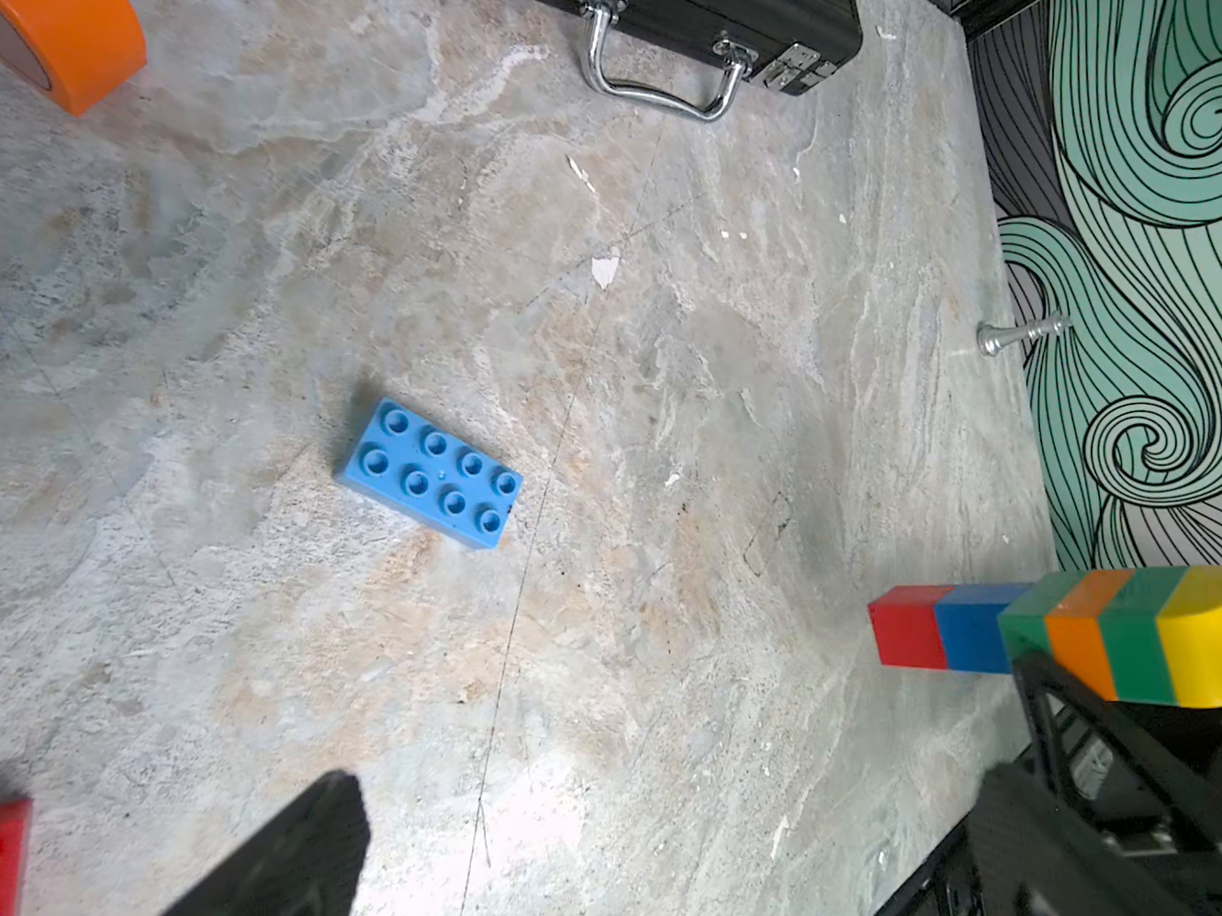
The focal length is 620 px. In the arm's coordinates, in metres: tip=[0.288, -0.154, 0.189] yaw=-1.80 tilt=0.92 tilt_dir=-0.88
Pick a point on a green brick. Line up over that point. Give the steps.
Green brick: pixel (1130, 619)
Where the gripper would land: (369, 668)
Gap right in the picture ≈ 0.235 m
Gap up in the picture ≈ 0.014 m
Picture right, in the arm's axes = (cos(yaw), sin(yaw)) = (cos(-1.80), sin(-1.80)) = (-0.227, -0.974)
Picture up, in the arm's axes = (-sin(yaw), cos(yaw)) = (0.974, -0.227)
Move = gap right × picture right + gap up × picture up = 0.235 × (-0.227, -0.974) + 0.014 × (0.974, -0.227) = (-0.040, -0.232) m
New position = tip + move = (0.288, -0.154) + (-0.040, -0.232) = (0.248, -0.386) m
Distance to move = √((-0.040)² + (-0.232)²) = 0.235 m
Lined up already (within 0.02 m)? 0.235 ≥ 0.02, so no
